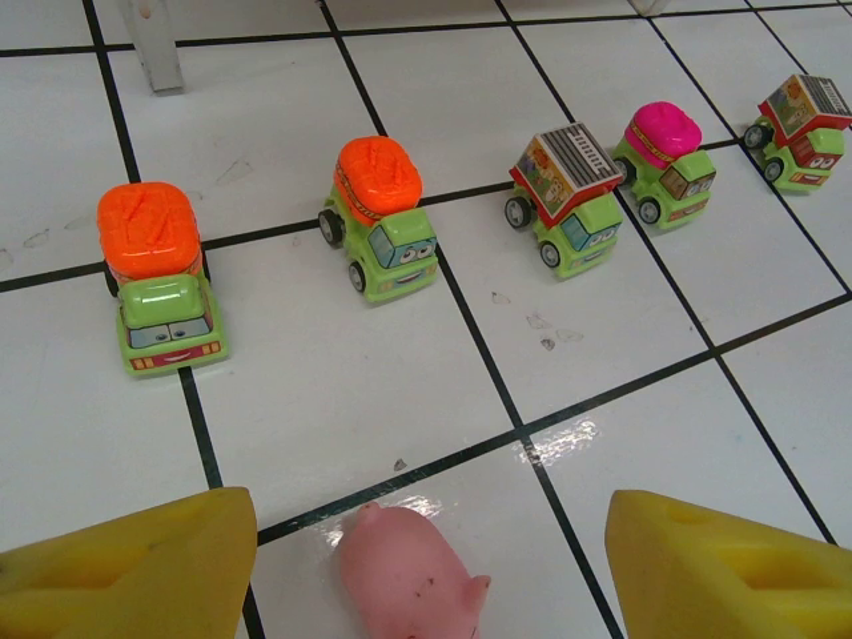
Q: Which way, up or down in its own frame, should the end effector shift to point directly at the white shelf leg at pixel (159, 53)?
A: up
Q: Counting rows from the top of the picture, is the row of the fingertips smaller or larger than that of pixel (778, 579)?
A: smaller
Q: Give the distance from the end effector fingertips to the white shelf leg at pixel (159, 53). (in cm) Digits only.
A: 19.3
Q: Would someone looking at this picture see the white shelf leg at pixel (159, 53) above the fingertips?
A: yes
